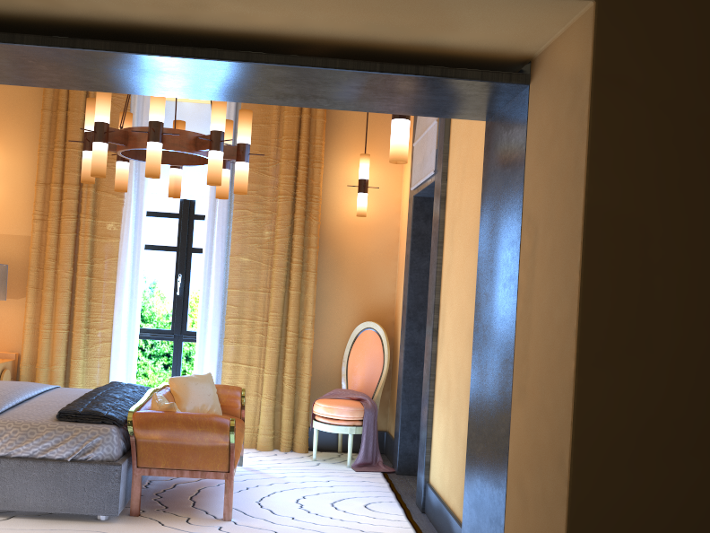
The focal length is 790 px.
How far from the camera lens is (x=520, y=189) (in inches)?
110

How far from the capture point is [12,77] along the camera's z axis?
10.00 ft

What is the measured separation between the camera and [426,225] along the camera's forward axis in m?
6.23

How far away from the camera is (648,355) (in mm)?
2215

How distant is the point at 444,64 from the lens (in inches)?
114

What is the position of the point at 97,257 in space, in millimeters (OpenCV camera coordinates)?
(-2174, -80, 6612)

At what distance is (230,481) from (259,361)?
2.23m

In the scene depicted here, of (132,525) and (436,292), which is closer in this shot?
(132,525)

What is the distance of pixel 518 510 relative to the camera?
2588 millimetres

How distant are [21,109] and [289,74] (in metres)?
4.79

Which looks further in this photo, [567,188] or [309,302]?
[309,302]

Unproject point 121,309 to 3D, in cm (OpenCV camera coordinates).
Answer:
(-196, 36, 660)

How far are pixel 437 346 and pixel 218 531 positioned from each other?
1.77 m

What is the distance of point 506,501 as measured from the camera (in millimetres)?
2716

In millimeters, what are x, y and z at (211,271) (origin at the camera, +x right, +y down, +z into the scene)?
(-1236, 42, 6775)

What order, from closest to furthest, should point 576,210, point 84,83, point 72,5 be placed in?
1. point 576,210
2. point 72,5
3. point 84,83

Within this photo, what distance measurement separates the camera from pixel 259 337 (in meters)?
6.74

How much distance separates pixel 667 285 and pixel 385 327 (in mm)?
4817

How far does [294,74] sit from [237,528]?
2.71 m

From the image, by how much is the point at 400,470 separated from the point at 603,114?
4.41 metres

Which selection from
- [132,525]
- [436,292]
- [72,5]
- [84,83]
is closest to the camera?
[72,5]

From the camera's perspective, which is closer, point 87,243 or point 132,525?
point 132,525

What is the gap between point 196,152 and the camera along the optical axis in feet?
15.7
